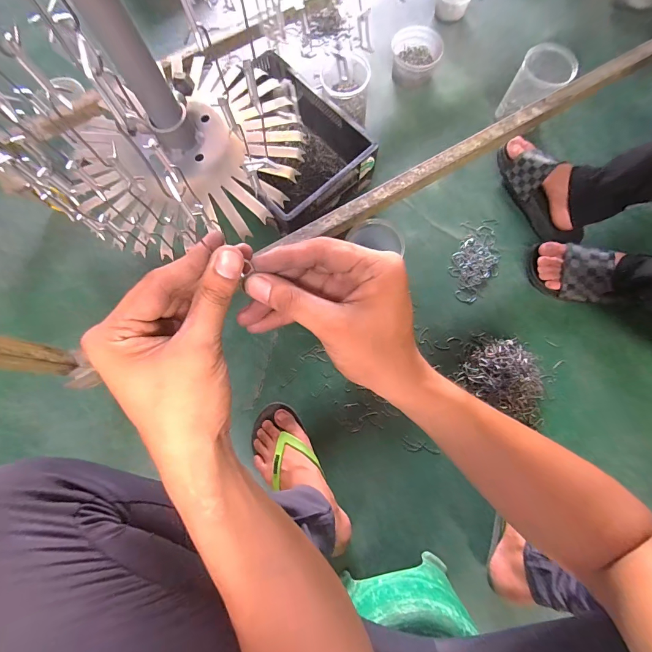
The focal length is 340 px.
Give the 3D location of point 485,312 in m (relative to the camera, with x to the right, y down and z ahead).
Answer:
(0.323, -0.028, 0.699)

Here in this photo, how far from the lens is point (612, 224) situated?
2.445 ft

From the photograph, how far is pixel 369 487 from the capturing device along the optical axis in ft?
2.051

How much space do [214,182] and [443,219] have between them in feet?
1.850

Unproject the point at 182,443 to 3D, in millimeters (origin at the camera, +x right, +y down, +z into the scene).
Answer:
(-82, 68, 197)

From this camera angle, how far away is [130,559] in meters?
0.231

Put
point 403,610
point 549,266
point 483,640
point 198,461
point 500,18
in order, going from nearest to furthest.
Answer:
point 198,461, point 483,640, point 403,610, point 549,266, point 500,18

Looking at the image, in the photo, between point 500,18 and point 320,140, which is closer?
point 320,140

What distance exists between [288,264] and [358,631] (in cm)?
28.7

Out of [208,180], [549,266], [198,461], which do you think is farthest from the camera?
[549,266]

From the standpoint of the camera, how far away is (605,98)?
70.1cm

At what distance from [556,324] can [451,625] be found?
0.540 m

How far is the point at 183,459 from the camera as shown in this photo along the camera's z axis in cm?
19.9

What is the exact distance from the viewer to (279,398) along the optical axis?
0.668 m

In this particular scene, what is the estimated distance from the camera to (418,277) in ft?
2.404

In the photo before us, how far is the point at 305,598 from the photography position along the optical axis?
0.237m

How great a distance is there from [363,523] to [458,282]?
1.630ft

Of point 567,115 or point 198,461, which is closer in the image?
point 198,461

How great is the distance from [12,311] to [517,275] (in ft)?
3.592

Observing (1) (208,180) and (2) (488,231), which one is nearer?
(1) (208,180)

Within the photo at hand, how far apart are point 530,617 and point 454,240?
2.182 ft

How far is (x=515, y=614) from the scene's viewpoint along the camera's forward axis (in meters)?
0.542

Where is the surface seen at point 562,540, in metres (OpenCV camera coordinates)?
(0.189, 0.172, 0.275)
